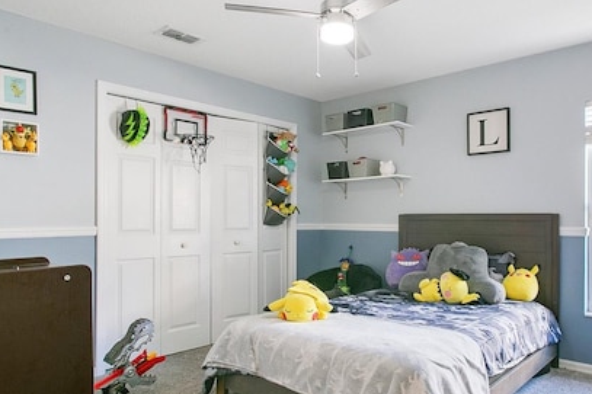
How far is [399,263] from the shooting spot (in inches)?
154

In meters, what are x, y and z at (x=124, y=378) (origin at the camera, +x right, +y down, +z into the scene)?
(-1.10, 1.20, 3.02)

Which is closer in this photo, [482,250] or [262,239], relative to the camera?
[482,250]

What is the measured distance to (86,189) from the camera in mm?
3633

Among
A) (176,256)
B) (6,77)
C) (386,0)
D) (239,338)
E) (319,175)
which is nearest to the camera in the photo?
(386,0)

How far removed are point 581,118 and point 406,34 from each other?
1509 mm

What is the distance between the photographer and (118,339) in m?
3.70

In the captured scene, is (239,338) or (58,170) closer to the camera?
(239,338)

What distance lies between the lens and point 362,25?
3.17 metres

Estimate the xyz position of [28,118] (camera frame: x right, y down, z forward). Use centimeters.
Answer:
(-180, -52, 339)

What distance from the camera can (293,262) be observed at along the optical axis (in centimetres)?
496

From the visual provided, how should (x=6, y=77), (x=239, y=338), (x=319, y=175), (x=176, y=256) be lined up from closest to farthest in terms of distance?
(x=239, y=338), (x=6, y=77), (x=176, y=256), (x=319, y=175)

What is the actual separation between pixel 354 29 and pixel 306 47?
1.15 metres

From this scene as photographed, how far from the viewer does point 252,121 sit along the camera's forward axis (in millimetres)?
4709

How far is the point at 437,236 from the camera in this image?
405cm

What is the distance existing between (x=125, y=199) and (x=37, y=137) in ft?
2.47

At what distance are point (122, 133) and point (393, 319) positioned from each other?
2.59 metres

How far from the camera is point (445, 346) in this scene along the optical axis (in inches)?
84.5

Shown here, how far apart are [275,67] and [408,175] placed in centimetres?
162

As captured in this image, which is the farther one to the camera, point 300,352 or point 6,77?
point 6,77

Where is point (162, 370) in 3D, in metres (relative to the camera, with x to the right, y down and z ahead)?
(-1.04, 1.39, 3.65)

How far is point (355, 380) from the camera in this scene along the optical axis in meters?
2.06

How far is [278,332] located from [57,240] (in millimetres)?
1888
